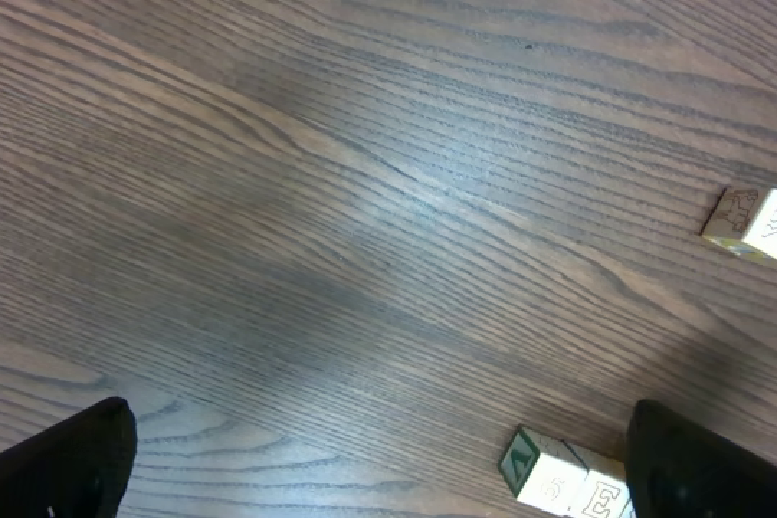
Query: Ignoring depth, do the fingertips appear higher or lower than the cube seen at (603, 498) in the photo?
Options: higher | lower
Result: higher
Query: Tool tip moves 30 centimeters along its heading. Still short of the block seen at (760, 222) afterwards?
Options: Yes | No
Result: No
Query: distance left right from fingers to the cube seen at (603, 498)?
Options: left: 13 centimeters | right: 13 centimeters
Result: right: 13 centimeters
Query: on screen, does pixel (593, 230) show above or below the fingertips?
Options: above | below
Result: above
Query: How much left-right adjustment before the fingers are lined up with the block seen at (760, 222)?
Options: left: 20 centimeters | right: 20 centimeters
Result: right: 20 centimeters
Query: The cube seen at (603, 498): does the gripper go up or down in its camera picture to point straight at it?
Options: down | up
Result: down
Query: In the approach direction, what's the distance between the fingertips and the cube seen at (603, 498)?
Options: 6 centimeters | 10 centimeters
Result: 10 centimeters
